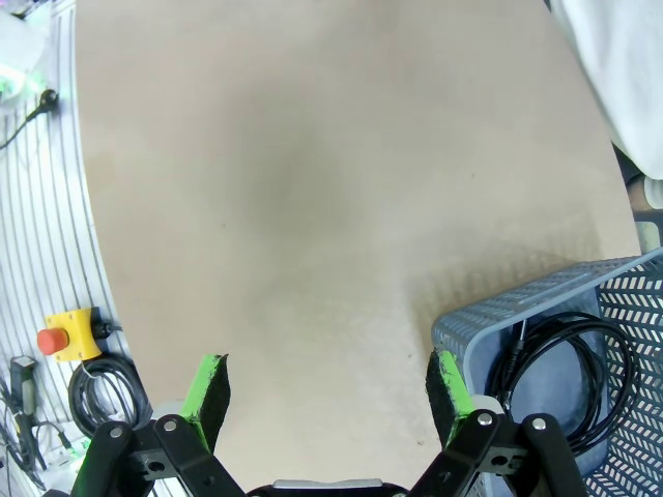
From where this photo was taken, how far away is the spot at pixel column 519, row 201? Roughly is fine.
14 inches
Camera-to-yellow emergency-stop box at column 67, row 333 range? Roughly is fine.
17 inches
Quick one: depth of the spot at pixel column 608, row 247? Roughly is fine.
14 inches
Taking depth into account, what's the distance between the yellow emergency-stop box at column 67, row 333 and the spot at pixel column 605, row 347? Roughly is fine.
28 inches
